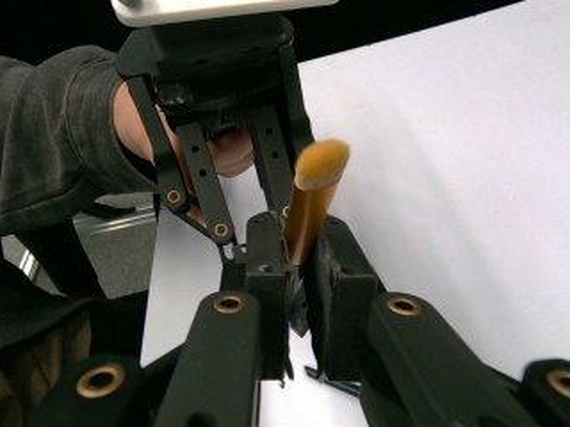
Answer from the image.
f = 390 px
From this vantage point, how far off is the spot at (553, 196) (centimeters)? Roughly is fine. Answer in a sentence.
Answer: From where the picture was taken, the spot at (553, 196) is about 29 centimeters away.
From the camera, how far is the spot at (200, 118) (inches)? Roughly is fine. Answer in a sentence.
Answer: The spot at (200, 118) sits 6 inches from the camera.
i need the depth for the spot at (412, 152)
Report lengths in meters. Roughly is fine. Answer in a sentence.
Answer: The spot at (412, 152) appears at a camera distance of 0.35 meters.
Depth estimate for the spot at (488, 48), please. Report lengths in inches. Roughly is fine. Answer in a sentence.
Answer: The spot at (488, 48) is at a depth of 17 inches.
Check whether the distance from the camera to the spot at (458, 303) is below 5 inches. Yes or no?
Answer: no
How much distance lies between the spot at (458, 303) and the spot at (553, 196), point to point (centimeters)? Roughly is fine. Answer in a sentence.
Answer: Measured in 3D, the distance from the spot at (458, 303) to the spot at (553, 196) is 11 centimeters.
